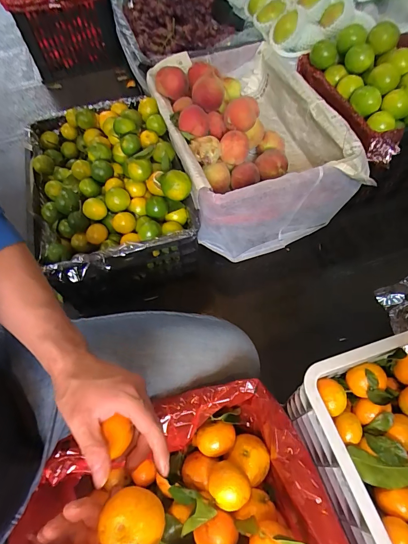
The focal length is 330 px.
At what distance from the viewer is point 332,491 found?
48.6cm

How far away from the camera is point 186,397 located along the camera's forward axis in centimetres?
45.8

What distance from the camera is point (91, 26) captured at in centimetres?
105.6

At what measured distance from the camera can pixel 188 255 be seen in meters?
0.738

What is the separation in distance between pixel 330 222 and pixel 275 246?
19.1 centimetres

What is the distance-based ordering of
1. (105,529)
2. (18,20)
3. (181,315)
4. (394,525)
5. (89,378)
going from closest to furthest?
1. (105,529)
2. (89,378)
3. (394,525)
4. (181,315)
5. (18,20)

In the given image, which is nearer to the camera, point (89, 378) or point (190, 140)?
point (89, 378)

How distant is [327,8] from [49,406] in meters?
0.987

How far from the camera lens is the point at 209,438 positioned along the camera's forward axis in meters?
0.474

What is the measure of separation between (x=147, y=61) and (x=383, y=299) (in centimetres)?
74.5

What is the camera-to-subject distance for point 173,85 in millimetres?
744

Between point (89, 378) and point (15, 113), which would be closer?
point (89, 378)

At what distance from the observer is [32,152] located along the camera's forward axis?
73.4 centimetres

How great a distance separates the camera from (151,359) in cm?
47.5

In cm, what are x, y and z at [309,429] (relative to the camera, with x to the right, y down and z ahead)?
(16.6, 24.7, 52.2)

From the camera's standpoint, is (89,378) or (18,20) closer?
(89,378)

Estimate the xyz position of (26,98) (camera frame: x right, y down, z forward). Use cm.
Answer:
(-62.9, -61.3, 117.6)

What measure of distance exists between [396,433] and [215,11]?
102.4 centimetres

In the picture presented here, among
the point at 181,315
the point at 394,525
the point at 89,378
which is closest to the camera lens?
the point at 89,378

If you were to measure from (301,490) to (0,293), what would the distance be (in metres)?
0.418

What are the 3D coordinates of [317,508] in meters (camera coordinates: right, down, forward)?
(0.132, 0.275, 0.387)

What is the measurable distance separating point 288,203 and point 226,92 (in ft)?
1.110

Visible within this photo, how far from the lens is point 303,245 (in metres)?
0.856
